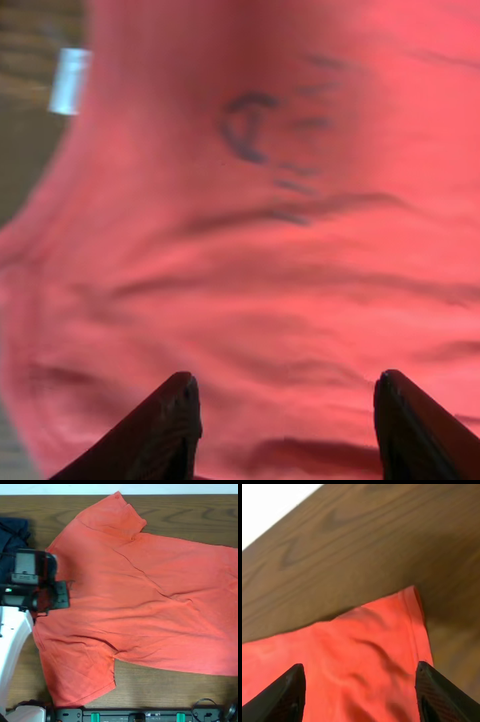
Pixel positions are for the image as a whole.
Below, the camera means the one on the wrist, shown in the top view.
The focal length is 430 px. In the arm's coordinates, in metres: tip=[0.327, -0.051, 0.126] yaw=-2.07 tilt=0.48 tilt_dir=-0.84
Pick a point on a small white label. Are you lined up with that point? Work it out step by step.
Small white label: pixel (68, 80)
Spot straight below the gripper: (240, 302)
Gap right in the picture ≈ -0.086 m
Gap up in the picture ≈ 0.112 m
Picture right, in the arm's axes = (cos(yaw), sin(yaw)) = (cos(-2.07), sin(-2.07)) = (-0.479, -0.878)
Picture up, in the arm's axes = (-sin(yaw), cos(yaw)) = (0.878, -0.479)
Move = gap right × picture right + gap up × picture up = -0.086 × (-0.479, -0.878) + 0.112 × (0.878, -0.479) = (0.140, 0.022) m
Target = tip + move = (0.327, -0.051) + (0.140, 0.022) = (0.467, -0.029) m
Length of the move = √(0.140² + 0.022²) = 0.142 m
Lined up (within 0.02 m)? 0.142 ≥ 0.02, so no
